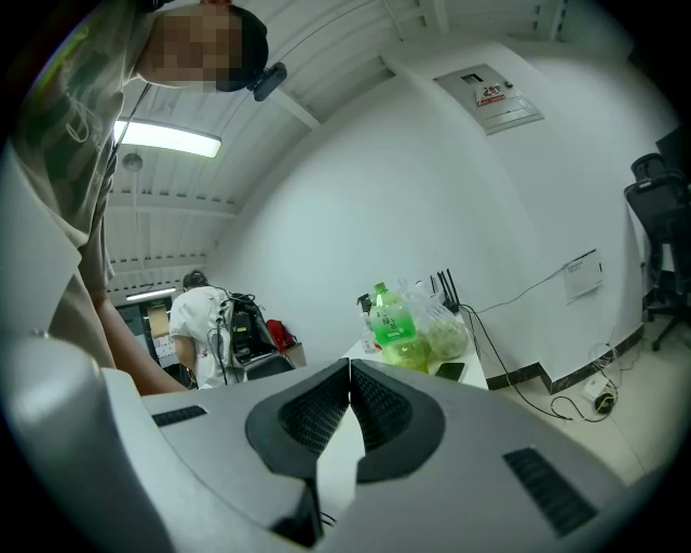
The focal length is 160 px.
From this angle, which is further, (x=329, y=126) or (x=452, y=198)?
(x=329, y=126)

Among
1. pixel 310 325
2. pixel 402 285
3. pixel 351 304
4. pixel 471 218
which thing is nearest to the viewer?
pixel 402 285

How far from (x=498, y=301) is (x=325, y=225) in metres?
1.420

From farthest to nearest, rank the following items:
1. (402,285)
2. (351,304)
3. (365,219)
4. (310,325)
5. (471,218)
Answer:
(310,325) → (351,304) → (365,219) → (471,218) → (402,285)

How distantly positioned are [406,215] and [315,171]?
38.52 inches

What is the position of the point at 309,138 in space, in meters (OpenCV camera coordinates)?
(-0.409, -1.473, 1.380)

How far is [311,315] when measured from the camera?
157.5 cm

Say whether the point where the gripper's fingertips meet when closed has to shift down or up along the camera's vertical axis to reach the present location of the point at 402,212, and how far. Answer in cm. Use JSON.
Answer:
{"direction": "up", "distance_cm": 51.8}

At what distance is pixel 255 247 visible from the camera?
1954mm

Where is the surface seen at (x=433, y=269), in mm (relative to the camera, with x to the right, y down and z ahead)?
(564, -62, 1007)

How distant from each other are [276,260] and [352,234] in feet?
3.220

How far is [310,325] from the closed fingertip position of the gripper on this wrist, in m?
1.594

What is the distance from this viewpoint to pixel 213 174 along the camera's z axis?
4.811 ft

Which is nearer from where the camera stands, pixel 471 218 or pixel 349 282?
pixel 471 218

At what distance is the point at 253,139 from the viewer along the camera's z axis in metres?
1.313

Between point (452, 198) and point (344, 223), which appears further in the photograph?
point (344, 223)

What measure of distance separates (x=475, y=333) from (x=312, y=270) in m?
1.348

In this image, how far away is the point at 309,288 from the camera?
155.1 centimetres

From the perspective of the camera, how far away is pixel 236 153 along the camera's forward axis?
1.380 meters

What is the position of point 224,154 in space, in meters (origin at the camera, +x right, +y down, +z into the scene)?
(-1.404, -1.401, 1.309)

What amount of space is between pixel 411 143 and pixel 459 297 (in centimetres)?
114.3

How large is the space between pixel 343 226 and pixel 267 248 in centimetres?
107.9

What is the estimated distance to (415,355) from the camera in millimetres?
397

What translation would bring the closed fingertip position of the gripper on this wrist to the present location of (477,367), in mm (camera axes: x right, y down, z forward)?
(345, 180, 222)

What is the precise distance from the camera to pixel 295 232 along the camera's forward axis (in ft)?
5.159

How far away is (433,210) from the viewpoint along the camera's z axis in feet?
3.143

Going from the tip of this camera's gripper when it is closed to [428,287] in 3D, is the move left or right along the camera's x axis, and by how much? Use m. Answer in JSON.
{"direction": "right", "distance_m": 0.545}
